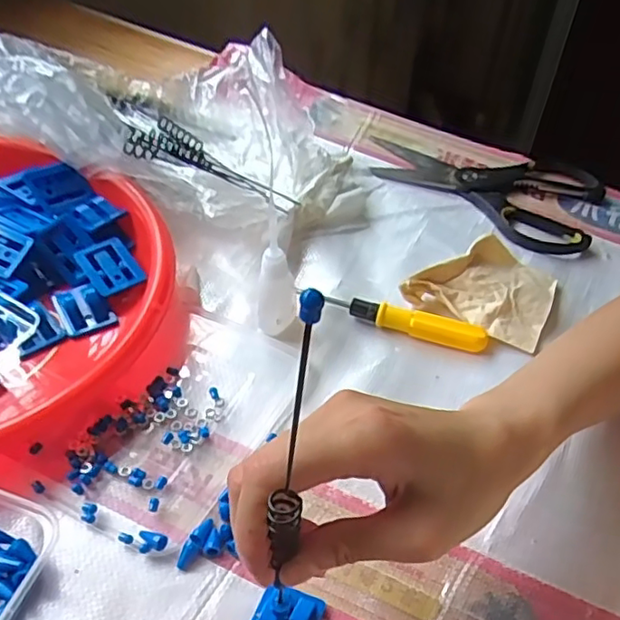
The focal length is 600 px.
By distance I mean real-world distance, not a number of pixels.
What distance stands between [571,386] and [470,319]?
0.516ft

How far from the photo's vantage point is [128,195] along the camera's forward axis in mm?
506

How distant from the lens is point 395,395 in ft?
1.356

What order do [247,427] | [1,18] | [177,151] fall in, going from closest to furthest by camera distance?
[247,427]
[177,151]
[1,18]

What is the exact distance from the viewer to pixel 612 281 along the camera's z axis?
50.0 centimetres

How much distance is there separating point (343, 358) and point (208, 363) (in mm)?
94

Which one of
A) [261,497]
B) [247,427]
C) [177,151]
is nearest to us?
[261,497]

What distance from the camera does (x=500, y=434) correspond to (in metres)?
0.257

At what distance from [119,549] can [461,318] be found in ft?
0.932

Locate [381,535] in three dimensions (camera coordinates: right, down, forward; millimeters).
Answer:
(28, 89, 224)

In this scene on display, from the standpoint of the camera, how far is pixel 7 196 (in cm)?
50.7

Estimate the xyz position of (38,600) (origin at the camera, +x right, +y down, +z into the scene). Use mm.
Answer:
(-147, 158, 314)

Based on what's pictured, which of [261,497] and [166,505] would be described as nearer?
[261,497]

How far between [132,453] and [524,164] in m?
0.440

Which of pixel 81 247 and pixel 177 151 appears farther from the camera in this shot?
pixel 177 151

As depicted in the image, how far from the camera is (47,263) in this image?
0.472m

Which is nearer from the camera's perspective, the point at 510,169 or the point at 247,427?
the point at 247,427

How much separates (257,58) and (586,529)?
0.443 meters

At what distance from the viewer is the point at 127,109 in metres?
0.619

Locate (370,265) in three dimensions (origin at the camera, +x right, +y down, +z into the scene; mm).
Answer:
(51, -31, 502)

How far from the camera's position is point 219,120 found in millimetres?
567

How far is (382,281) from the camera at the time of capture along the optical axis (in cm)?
48.9

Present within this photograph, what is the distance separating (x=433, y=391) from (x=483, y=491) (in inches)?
6.93
